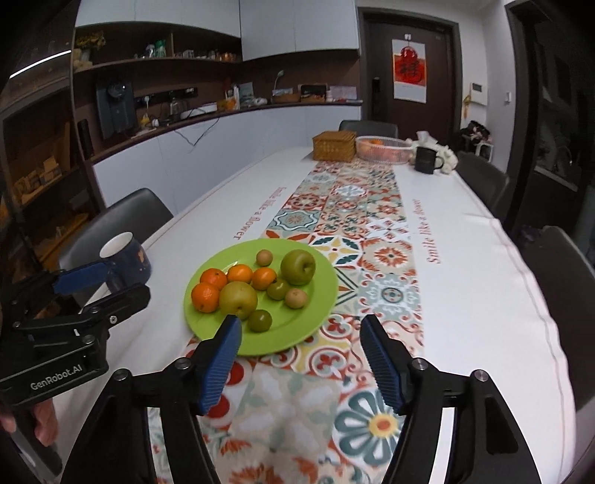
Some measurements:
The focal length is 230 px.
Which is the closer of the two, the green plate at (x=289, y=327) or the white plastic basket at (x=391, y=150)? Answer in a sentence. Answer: The green plate sits closer.
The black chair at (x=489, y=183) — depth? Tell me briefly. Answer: Approximately 0.560 m.
